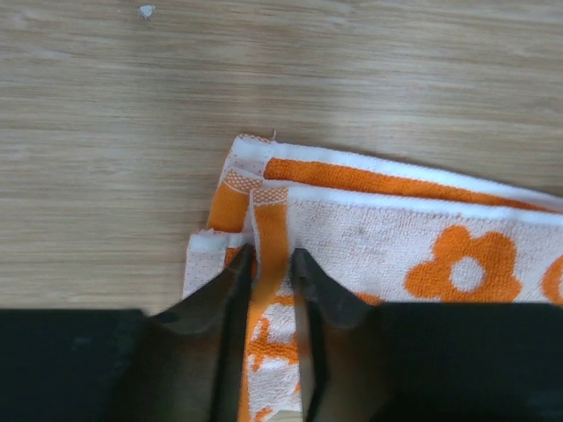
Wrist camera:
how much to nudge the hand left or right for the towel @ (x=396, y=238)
To be in line with the towel @ (x=396, y=238), the fingertips should slide 5.5 cm right.
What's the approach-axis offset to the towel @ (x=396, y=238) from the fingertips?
The approach depth from the fingertips to the towel @ (x=396, y=238) is about 0.8 cm.
